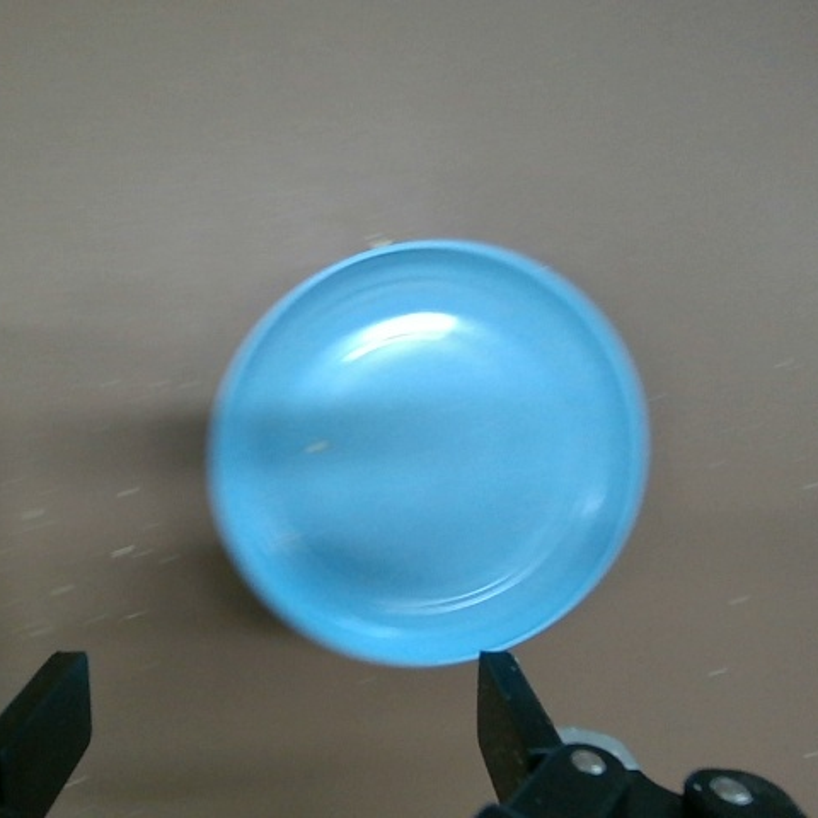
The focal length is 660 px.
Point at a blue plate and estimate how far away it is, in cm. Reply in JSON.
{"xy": [430, 438], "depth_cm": 32.3}
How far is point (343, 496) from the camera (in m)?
0.324
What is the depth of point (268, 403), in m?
0.311
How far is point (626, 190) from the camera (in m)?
0.319
